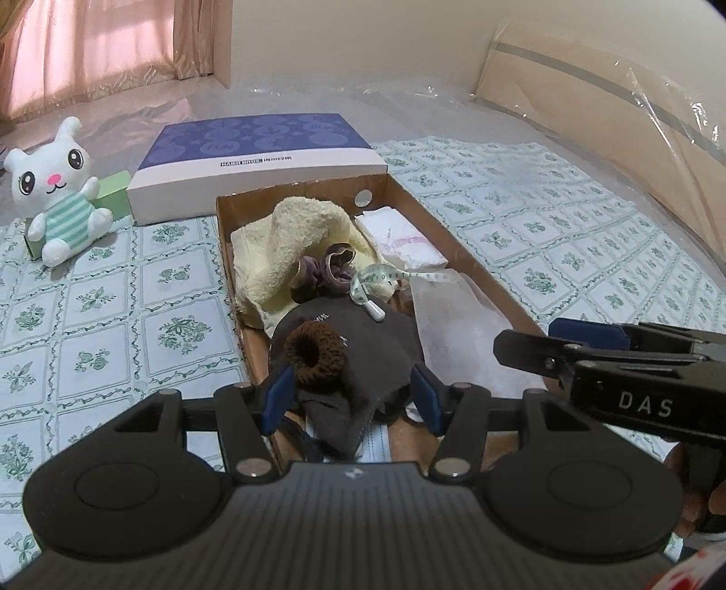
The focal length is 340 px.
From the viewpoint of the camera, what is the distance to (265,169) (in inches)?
15.81

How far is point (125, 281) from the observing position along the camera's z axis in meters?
0.319

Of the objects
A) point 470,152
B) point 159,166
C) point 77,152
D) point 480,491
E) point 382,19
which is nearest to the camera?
point 480,491

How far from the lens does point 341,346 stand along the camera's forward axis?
206 millimetres

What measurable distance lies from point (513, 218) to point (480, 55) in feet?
4.644

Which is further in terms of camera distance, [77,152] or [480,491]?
[77,152]

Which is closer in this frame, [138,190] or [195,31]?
[138,190]

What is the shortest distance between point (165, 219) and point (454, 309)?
376 mm

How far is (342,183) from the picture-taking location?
396mm

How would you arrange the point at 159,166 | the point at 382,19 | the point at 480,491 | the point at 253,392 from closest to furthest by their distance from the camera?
1. the point at 480,491
2. the point at 253,392
3. the point at 159,166
4. the point at 382,19

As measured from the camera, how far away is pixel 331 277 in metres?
0.259

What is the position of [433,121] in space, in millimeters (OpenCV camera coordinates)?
(230, -478, 877)

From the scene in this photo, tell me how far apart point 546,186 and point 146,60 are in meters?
1.931

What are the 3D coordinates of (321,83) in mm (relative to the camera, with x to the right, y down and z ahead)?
(-125, -790, 1138)

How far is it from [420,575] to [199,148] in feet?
1.764

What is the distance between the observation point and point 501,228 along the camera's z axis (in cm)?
46.6

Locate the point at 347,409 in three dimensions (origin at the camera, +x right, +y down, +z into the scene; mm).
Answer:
(-4, 75, 200)

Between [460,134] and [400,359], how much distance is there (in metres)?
0.794

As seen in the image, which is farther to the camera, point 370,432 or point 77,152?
point 77,152

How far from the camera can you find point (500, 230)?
463mm

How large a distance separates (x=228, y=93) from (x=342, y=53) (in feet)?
1.614

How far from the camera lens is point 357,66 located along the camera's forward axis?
46.03 inches

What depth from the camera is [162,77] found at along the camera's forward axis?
135.6cm
